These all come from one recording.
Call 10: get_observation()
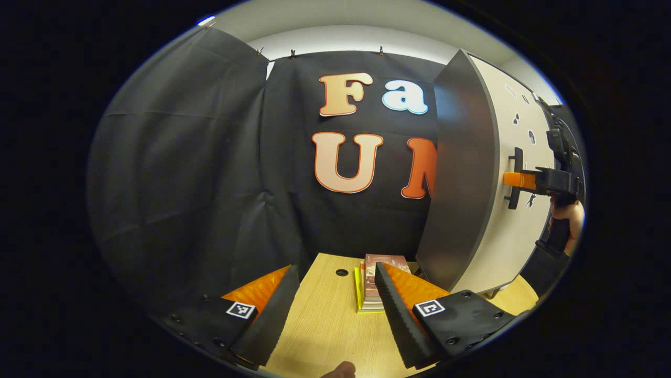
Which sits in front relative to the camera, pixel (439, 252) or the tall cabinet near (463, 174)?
The tall cabinet near (463, 174).
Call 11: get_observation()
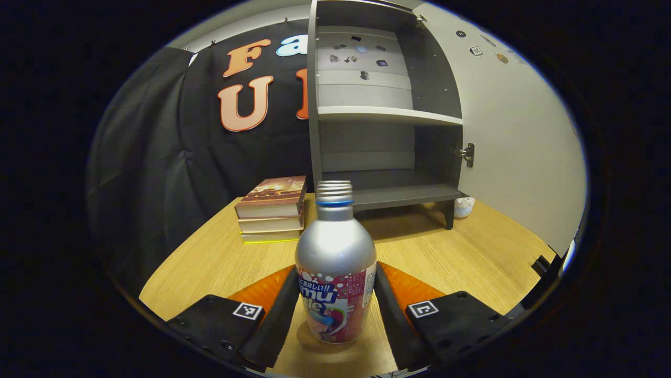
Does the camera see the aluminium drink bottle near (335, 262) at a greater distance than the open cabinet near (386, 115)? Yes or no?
No.
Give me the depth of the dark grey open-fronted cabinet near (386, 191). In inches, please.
14.9 inches.
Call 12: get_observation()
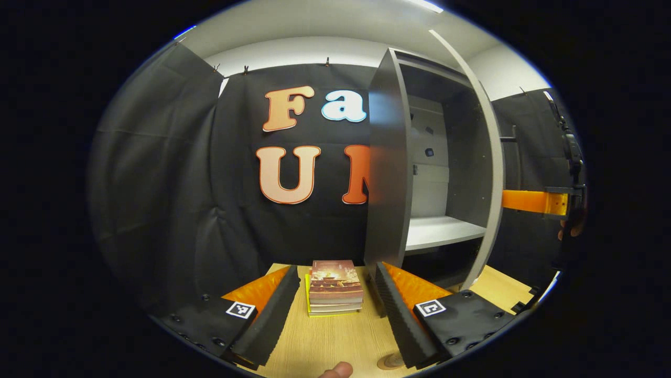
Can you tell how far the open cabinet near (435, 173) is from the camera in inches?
25.0 inches.
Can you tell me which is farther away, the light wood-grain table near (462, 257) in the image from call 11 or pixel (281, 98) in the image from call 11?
Pixel (281, 98) in the image from call 11.
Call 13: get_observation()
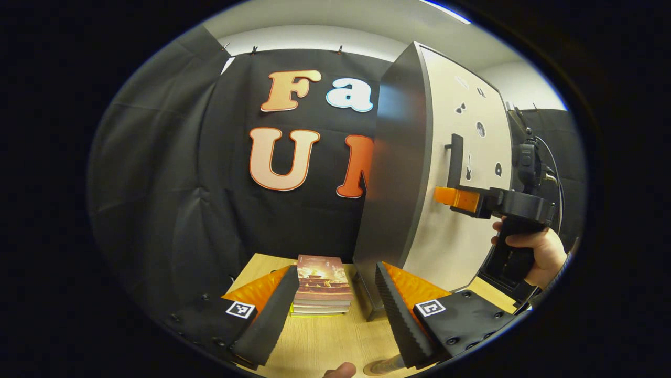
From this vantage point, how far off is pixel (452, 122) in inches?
10.2 inches.
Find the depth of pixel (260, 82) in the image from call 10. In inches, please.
27.6 inches.
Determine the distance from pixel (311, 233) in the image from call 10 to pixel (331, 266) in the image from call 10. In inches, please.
9.6 inches.
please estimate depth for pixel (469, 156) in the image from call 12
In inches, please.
19.1 inches.
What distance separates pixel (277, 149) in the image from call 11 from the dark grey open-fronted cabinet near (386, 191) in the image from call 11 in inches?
22.1 inches.
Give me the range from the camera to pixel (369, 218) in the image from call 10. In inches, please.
30.7 inches.
